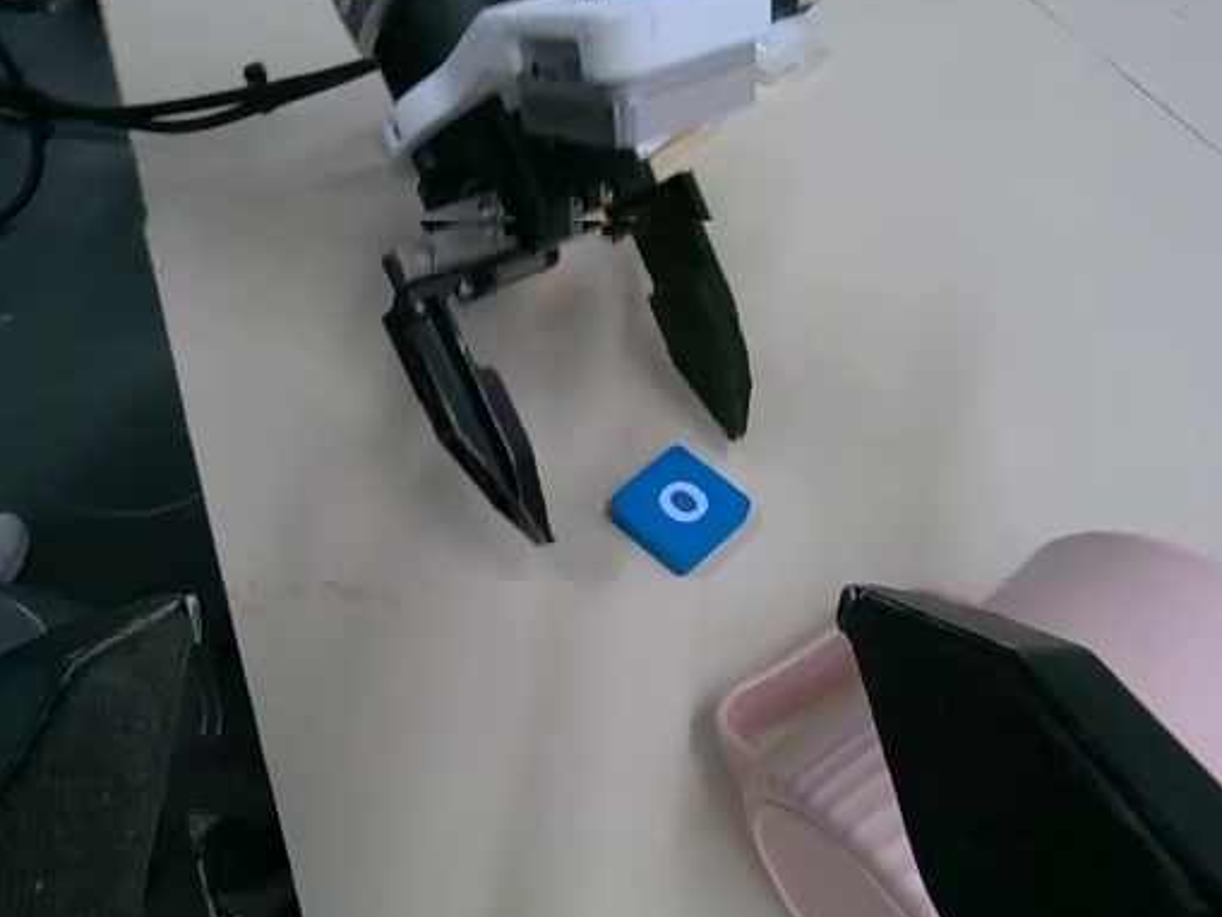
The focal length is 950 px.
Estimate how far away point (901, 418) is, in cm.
29.3
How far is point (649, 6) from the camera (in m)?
0.178
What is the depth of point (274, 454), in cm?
31.5
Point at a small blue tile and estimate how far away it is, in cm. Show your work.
Location: (675, 507)
Endpoints: (641, 474), (720, 544)
Span in the image = √((720 - 641)² + (544 - 474)²) = 106 px
Physical span ≈ 3.2 cm
Depth = focal length × physical span / span in the image = 950 × 3.2 / 106 = 28.7 cm
